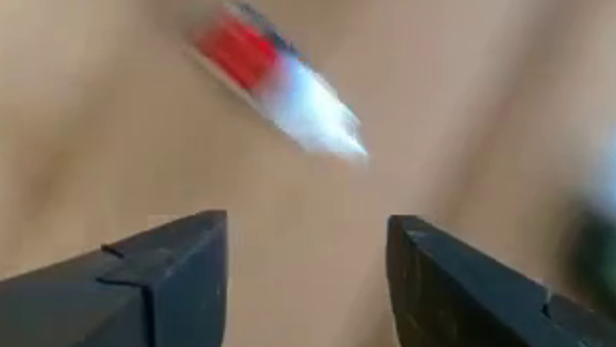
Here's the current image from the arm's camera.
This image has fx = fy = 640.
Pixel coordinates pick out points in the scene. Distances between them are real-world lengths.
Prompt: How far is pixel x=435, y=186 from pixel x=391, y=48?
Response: 4.1 centimeters.

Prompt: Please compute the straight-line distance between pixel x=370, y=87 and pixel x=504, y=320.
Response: 11.6 centimeters.

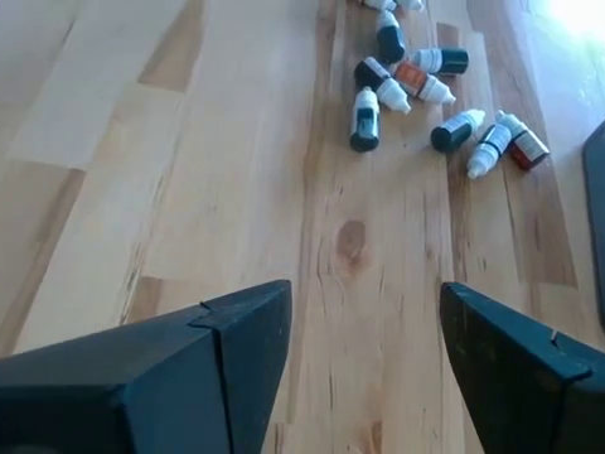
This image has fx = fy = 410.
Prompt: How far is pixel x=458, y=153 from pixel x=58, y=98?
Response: 26.1 centimeters.

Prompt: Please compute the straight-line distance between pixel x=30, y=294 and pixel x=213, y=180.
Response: 10.7 centimeters.

